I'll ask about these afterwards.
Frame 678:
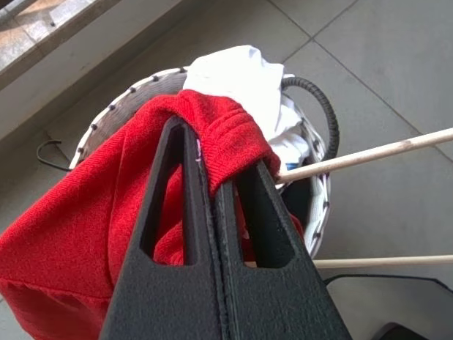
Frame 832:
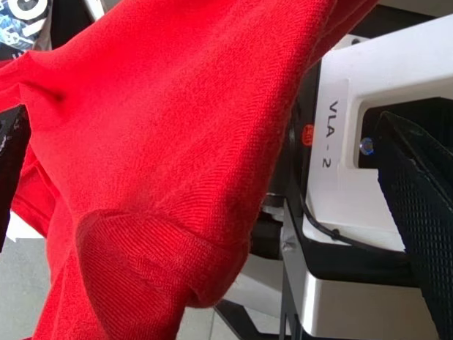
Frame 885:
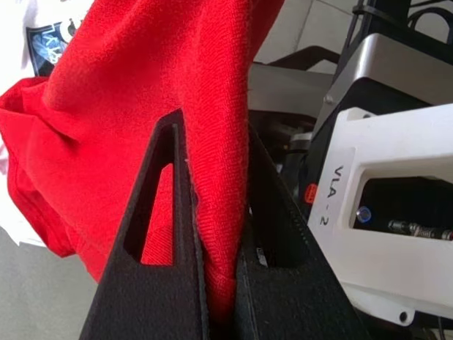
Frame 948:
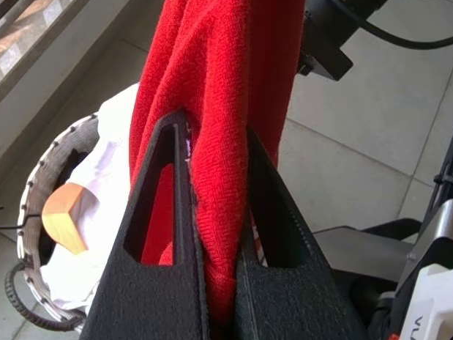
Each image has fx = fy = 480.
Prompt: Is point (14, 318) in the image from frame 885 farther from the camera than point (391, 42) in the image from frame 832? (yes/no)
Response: Yes.

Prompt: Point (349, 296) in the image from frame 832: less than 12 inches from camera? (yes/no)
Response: No.

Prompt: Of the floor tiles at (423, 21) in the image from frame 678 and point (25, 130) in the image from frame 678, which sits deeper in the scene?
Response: The floor tiles at (423, 21) in the image from frame 678.

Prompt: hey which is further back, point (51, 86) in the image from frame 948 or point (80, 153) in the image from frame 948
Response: Point (51, 86) in the image from frame 948.

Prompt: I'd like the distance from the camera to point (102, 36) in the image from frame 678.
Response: Roughly 37.1 inches.

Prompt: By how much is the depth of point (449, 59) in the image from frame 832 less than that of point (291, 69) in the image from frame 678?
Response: 31.4 inches.

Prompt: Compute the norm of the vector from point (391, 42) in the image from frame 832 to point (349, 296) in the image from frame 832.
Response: Roughly 9.0 inches.

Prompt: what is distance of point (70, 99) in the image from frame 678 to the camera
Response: Roughly 40.7 inches.

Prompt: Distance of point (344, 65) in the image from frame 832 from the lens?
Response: Roughly 17.4 inches.

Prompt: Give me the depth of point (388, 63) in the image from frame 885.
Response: Roughly 20.9 inches.

